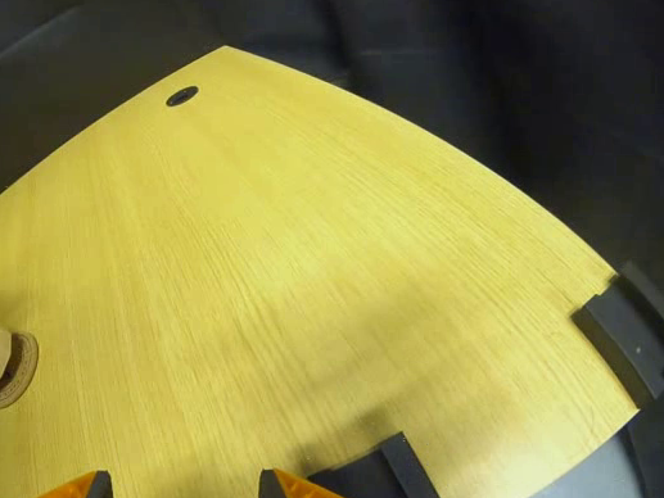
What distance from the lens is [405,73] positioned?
640 millimetres

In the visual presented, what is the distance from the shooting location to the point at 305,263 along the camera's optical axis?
0.28 meters

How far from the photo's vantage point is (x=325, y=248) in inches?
11.13

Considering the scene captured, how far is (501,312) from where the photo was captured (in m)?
0.22

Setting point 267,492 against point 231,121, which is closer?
point 267,492

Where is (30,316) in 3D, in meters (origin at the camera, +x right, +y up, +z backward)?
(-0.295, -0.073, -0.322)

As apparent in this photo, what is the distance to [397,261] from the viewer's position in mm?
262

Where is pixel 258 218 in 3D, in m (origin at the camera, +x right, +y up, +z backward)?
(-0.056, 0.027, -0.319)

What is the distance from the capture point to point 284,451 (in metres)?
0.20

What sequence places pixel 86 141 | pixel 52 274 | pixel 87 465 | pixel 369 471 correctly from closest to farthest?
pixel 369 471 < pixel 87 465 < pixel 52 274 < pixel 86 141

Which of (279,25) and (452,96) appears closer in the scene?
(279,25)

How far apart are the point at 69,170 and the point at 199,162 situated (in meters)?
0.26

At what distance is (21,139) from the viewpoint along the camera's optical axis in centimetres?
52.1

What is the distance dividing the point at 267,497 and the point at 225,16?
0.72m

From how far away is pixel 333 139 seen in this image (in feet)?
1.18

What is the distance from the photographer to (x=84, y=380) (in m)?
0.26

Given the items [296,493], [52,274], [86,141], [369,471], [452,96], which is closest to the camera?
[296,493]

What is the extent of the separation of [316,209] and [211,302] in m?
0.11

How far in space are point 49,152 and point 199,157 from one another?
38.7 centimetres

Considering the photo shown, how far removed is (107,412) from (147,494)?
7.8 centimetres

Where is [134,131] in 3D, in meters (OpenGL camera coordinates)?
(-0.258, 0.195, -0.508)

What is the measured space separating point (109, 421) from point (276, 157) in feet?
0.94

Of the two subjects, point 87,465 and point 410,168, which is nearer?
point 87,465
